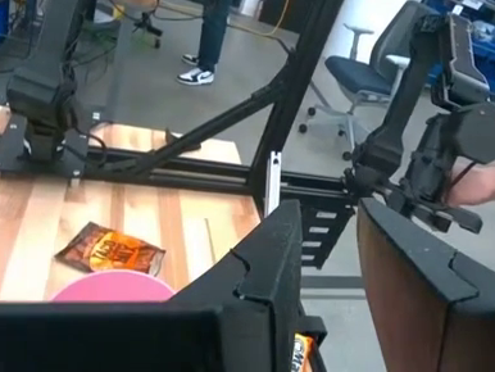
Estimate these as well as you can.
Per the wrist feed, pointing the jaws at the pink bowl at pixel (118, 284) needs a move down.
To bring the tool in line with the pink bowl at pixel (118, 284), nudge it left.
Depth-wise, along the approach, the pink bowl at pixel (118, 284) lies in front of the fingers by 11.4 inches.
